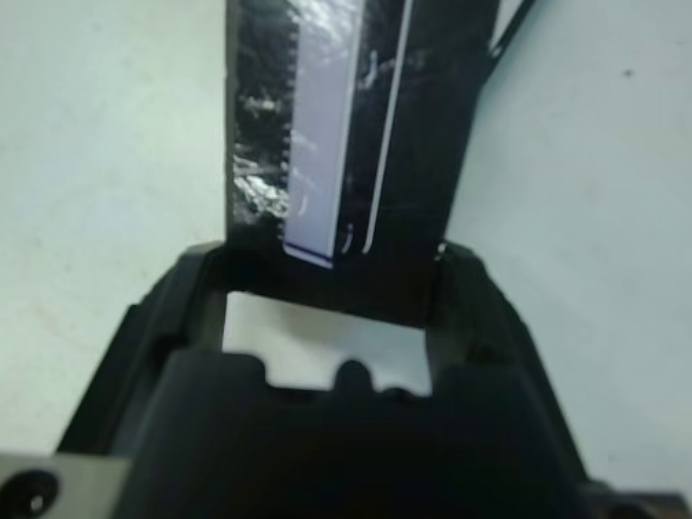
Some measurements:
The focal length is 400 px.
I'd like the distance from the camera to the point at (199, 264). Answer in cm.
~9.2 centimeters
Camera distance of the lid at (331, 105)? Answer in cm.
~9.1 centimeters
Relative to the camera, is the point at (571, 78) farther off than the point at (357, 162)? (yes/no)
yes
